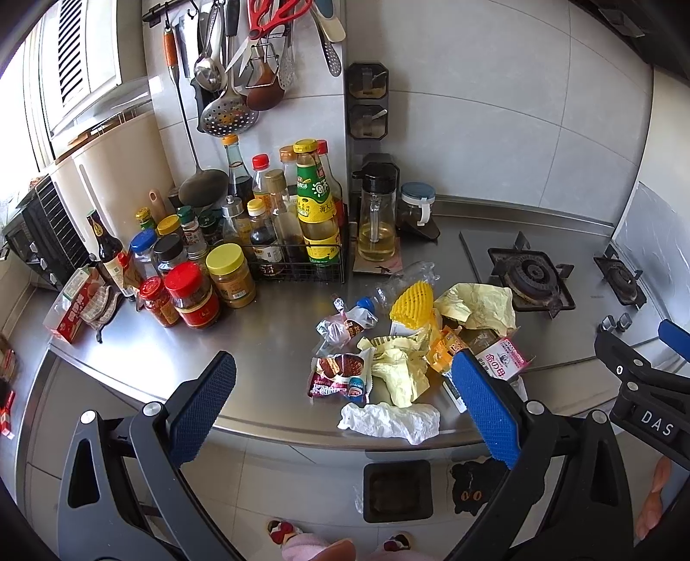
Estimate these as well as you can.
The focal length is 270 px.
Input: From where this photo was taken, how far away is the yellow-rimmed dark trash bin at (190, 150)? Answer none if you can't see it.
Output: none
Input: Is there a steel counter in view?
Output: Yes
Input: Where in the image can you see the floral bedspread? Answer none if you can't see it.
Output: none
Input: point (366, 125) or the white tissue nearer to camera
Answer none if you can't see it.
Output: The white tissue is closer to the camera.
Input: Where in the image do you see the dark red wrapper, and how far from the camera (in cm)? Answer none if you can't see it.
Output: (340, 373), 32.9 centimetres
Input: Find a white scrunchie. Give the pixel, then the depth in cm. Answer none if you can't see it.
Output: none
